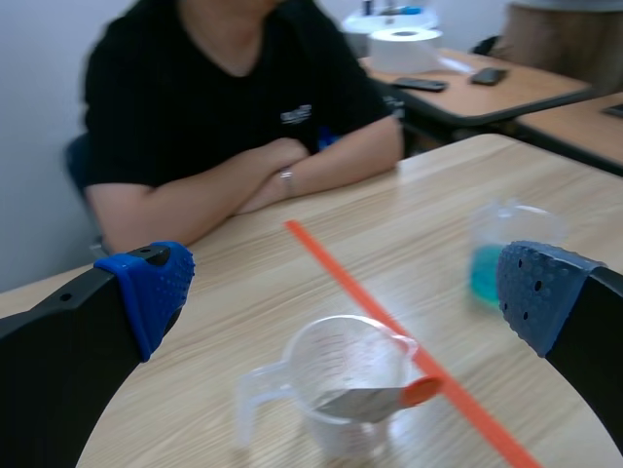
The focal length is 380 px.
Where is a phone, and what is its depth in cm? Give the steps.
Pixel: (403, 83)
Edge pixels: (395, 81), (447, 87)
Size in pixels = √((447 − 395)² + (87 − 81)²) = 52 px
True size ≈ 15.5 cm
Distance from the camera = focal length × true size ÷ size in pixels = 380 × 15.5 ÷ 52 = 113.3 cm
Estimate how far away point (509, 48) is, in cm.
131.6
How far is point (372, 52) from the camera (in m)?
1.260
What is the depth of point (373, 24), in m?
2.080
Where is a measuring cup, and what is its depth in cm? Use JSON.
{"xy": [341, 353], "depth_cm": 34.2}
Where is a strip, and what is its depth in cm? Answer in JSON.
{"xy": [494, 433], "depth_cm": 32.5}
